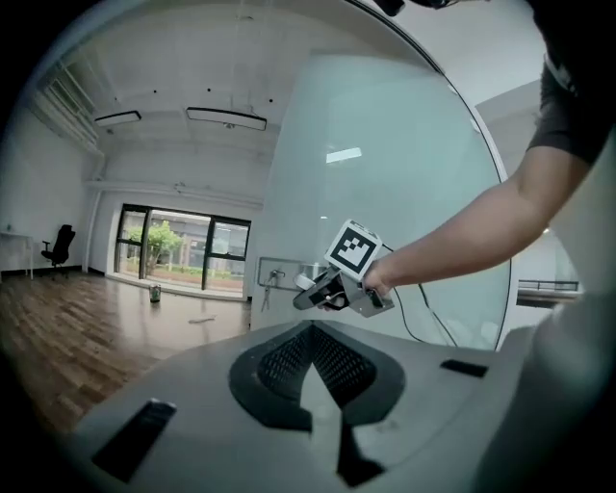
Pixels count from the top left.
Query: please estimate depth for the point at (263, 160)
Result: 9.9 ft
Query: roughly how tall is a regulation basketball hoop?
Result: About 3.05 m (10 ft)
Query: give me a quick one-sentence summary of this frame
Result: A fisheye view of a bright, mostly empty room with a wood floor, where a person's arm reaches in holding a gripper-like device with a black-and-white marker cube on it, next to a large frosted glass panel.
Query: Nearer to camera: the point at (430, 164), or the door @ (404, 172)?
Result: the point at (430, 164)
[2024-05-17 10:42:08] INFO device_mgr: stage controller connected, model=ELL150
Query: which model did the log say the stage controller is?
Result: ELL150
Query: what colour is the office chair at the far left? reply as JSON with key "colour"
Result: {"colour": "black"}
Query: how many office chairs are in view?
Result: Just one
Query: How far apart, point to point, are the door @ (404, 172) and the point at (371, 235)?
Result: 3.0 ft
